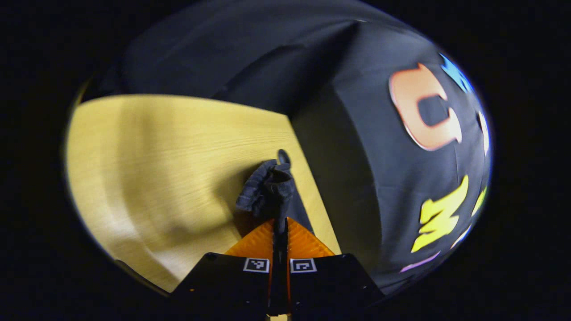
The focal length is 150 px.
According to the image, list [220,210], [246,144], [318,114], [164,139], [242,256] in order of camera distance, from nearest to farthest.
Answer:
[242,256] → [164,139] → [220,210] → [246,144] → [318,114]

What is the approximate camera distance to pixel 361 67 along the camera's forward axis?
0.27m

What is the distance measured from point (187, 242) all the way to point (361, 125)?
0.41 meters

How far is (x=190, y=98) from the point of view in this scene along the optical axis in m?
0.14

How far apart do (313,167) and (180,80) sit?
55.5cm

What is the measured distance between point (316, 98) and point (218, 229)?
41.3 centimetres

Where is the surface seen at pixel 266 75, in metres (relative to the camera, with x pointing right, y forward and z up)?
(-0.059, 0.397, 0.339)

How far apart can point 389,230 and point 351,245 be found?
166 mm

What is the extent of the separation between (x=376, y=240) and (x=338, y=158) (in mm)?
368

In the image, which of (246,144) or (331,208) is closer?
(246,144)

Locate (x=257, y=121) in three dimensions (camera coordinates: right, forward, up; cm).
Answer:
(-5.3, 27.2, 9.4)

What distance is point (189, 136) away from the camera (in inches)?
5.12

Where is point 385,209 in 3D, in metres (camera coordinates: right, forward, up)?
(0.299, 0.324, -0.155)

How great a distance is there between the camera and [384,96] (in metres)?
0.27

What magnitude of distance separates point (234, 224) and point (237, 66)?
472 mm

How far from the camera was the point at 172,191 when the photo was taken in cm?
9.6

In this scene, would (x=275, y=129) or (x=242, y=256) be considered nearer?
(x=242, y=256)

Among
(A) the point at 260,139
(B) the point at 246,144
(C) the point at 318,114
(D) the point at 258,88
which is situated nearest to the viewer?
(B) the point at 246,144

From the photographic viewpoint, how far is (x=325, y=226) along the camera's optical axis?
386 millimetres

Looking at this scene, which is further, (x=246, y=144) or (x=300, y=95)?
(x=300, y=95)

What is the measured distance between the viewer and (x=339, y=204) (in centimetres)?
40.8

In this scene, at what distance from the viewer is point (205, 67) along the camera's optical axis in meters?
0.29

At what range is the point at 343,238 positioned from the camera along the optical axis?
43.0cm
